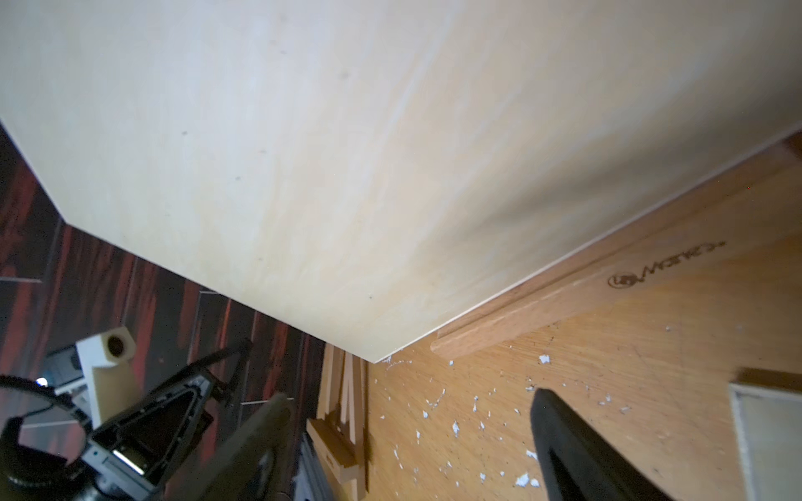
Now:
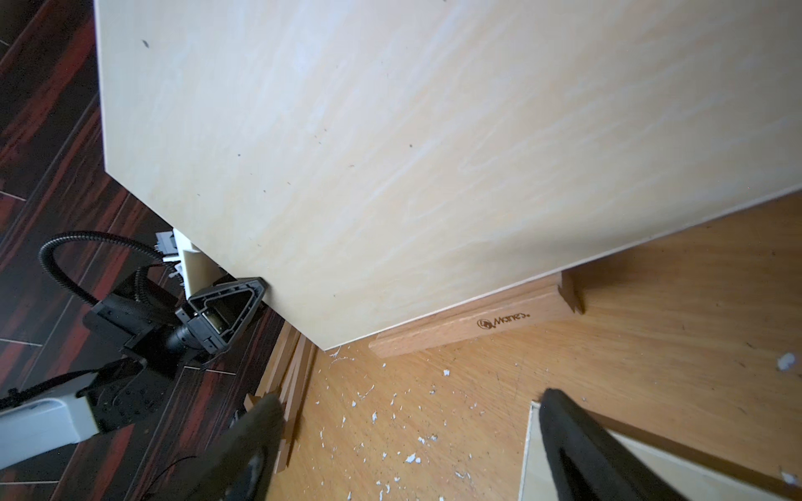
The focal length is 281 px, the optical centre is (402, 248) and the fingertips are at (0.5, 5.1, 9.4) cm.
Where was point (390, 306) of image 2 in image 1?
[449, 292]
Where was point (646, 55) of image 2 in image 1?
out of view
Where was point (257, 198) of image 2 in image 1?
[234, 192]
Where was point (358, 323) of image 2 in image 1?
[409, 324]
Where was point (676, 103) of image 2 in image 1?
out of view
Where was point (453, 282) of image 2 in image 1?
[543, 231]
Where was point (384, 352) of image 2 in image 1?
[453, 352]
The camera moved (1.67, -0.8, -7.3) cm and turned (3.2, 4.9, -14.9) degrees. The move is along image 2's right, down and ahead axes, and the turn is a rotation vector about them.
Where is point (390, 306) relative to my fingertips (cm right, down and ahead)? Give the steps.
Match in image 1: (449, 292)
Lens distortion: small
With the camera's turn undone = (449, 292) rotated by (-3.2, -4.9, 14.9) degrees = (410, 315)
Parallax in x = 410 - 390 = 20 px
Pixels from centre = 410 - 402 = 8 px
Depth = (focal length * move right - pixels from centre * move ahead) / parallax = (281 * 1.67 - 8 * (-7.3)) / 20 = (469.27 - (-58.4)) / 20 = 527.67 / 20 = 26.4 cm
Right of the camera ~ -1.1 cm
Down from the camera ~ 5.1 cm
Offset = (right, down, depth) - fingertips = (-1.1, 5.1, 26.4) - (0.5, 5.1, 9.4) = (-1.6, 0.0, 17.0) cm
Would closing now pinch that exact spot? no
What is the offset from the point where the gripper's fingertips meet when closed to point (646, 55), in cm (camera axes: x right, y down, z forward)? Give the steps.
Match in image 1: out of view, so can't triangulate
Estimated depth ~ 10.0 cm
Right of the camera ~ 8.7 cm
Down from the camera ~ -6.4 cm
Offset = (right, down, depth) - fingertips = (8.7, -6.4, 10.0) - (0.5, 5.1, 9.4) = (8.2, -11.5, 0.6) cm
Would closing now pinch that exact spot? no
